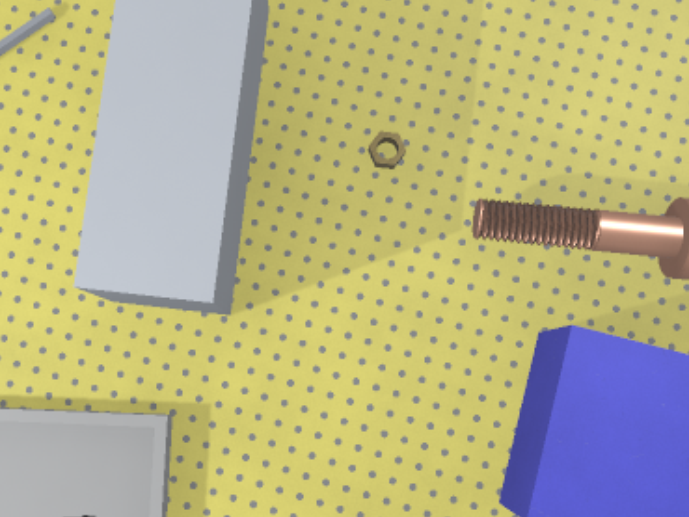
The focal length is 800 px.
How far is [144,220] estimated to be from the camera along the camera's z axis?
0.268 meters

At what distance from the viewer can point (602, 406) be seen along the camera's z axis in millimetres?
270

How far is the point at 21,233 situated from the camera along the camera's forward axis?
317mm

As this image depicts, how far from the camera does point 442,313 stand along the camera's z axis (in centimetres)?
31.6

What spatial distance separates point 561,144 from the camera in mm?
328

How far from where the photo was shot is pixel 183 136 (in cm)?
27.3

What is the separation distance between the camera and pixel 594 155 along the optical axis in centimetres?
32.8

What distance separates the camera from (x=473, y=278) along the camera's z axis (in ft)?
1.046

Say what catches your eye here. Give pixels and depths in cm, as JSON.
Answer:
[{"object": "nut", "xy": [391, 140], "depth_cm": 32.2}, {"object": "tray", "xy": [23, 499], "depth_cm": 29.8}, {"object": "bolt", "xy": [667, 237], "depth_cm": 30.0}, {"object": "block", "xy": [613, 439], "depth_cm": 26.8}]
